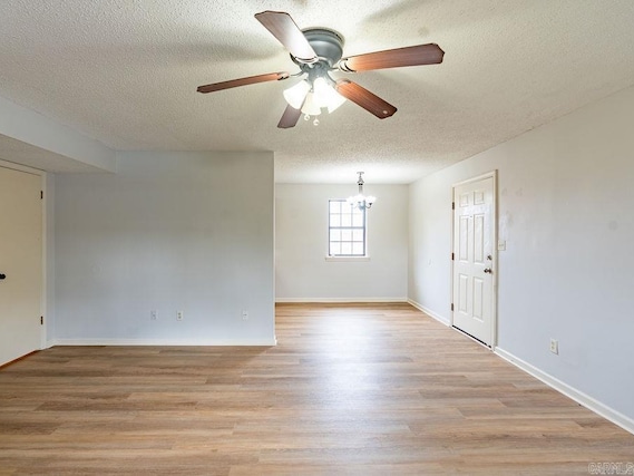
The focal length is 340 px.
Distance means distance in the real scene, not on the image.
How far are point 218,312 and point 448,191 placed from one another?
3764mm

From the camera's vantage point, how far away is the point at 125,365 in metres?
3.45

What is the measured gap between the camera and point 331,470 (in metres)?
1.97

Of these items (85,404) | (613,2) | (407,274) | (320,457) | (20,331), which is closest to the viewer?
(613,2)

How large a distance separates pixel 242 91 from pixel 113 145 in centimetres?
226

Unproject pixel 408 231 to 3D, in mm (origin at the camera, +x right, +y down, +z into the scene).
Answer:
(1850, -136, 6934)

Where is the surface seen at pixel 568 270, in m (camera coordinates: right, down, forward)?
(2.14, 0.28, 2.96)

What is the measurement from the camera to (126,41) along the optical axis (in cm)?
175

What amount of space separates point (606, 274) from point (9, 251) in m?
5.46

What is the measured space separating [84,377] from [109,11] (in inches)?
125

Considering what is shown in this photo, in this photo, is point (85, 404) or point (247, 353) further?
point (247, 353)

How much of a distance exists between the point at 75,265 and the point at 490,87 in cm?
471

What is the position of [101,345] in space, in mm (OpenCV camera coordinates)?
(-2651, 1317, 4005)

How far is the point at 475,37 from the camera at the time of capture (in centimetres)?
181

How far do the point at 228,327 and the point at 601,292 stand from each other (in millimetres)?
3638

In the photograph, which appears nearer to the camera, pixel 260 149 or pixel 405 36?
pixel 405 36

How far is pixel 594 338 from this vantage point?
271cm

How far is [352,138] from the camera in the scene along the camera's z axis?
361 centimetres

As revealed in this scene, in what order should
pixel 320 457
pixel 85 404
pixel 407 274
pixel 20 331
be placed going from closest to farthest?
pixel 320 457 < pixel 85 404 < pixel 20 331 < pixel 407 274

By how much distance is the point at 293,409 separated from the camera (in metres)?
2.63

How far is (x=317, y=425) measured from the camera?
2.43 meters

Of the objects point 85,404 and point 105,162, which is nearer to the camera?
point 85,404

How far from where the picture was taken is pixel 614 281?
8.38ft
